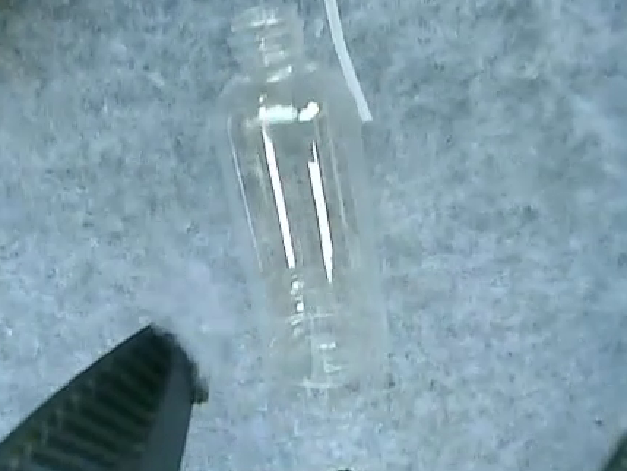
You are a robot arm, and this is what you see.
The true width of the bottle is 4.2cm.
